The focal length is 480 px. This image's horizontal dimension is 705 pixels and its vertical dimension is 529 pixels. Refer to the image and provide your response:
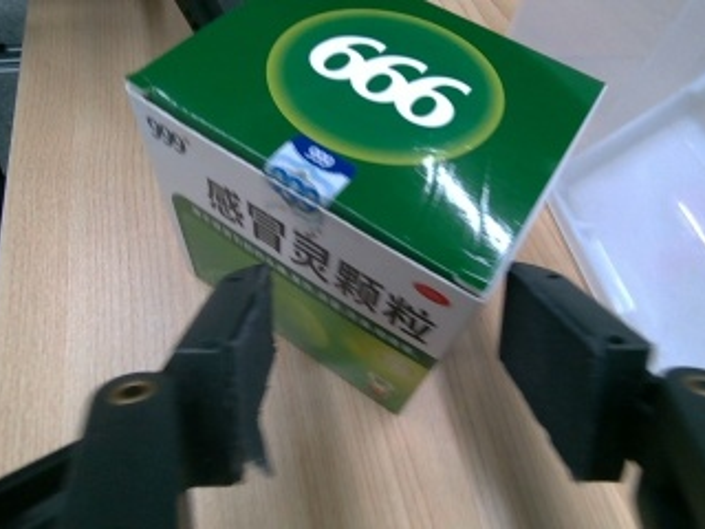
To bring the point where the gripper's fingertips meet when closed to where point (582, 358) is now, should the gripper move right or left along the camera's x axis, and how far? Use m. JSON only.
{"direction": "right", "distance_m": 0.027}

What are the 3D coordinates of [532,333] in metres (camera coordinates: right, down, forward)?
(0.032, 0.012, 0.086)

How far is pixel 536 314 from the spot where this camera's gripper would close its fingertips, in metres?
0.038

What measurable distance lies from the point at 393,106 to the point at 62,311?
126 millimetres

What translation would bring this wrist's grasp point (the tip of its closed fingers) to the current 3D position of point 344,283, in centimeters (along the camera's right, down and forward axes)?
(-0.9, -0.3, -2.5)

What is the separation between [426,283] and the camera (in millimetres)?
73

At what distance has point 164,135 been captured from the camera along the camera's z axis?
88 mm

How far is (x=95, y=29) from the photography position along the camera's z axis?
22.3 cm

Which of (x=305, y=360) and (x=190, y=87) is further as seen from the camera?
(x=305, y=360)

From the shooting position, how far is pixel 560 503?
0.455 feet

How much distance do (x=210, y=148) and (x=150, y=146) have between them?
2.0 centimetres

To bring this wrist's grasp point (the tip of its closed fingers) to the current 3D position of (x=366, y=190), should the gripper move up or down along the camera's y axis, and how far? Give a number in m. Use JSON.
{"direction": "up", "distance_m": 0.018}

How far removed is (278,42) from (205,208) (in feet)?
0.119

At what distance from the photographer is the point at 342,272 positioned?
85mm

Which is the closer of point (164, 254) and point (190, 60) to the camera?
point (190, 60)

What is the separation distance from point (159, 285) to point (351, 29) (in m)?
0.105

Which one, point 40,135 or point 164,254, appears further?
point 40,135

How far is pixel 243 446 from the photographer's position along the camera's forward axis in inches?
2.80

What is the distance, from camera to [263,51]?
0.091 metres

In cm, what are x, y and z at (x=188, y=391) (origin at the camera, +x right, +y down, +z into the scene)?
(-2.3, 1.8, 6.8)

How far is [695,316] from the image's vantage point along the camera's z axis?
0.537 feet

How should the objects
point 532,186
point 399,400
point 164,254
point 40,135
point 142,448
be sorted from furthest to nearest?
point 40,135, point 164,254, point 399,400, point 532,186, point 142,448

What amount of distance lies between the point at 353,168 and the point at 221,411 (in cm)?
4.2

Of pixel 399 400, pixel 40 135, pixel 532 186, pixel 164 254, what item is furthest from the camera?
pixel 40 135

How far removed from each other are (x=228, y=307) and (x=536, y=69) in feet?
0.248

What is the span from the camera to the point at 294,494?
0.131m

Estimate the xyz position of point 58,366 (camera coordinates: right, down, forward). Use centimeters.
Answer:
(-8.8, 3.1, 14.1)
